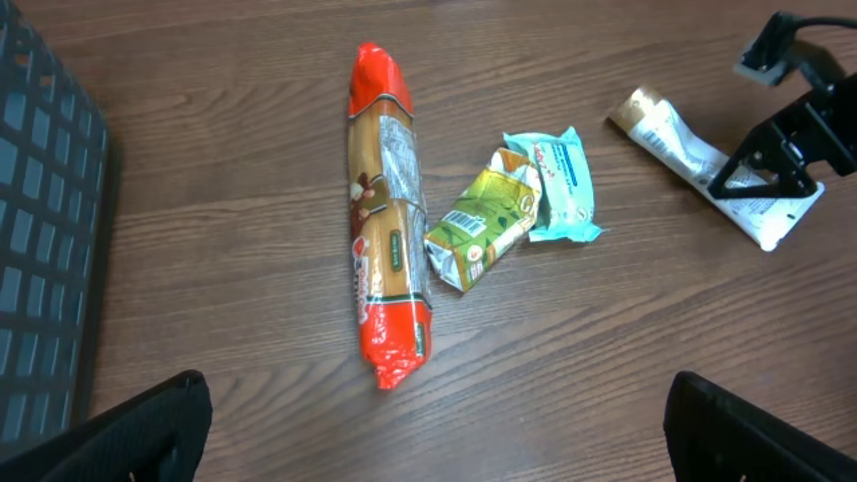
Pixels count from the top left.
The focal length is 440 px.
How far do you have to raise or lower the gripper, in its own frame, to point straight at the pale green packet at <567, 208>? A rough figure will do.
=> Down: 7 cm.
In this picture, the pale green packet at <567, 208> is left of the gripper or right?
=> Right.
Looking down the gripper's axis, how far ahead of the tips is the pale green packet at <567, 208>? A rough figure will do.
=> 29 cm.
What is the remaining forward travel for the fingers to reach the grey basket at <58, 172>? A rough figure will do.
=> 22 cm.
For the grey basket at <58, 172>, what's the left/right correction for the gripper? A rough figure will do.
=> Left: 26 cm.
